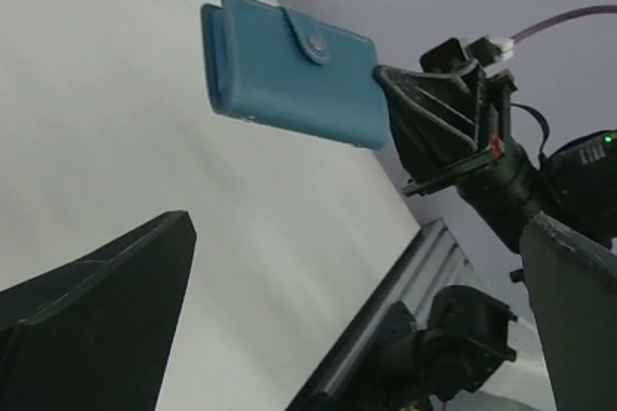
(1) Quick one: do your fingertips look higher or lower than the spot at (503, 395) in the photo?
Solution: In the photo, the fingertips appear higher than the spot at (503, 395).
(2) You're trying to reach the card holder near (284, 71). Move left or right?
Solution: Left!
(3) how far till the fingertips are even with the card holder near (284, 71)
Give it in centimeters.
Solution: 14.8 centimeters in the pointing direction.
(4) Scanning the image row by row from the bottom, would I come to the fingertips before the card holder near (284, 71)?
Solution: Yes.
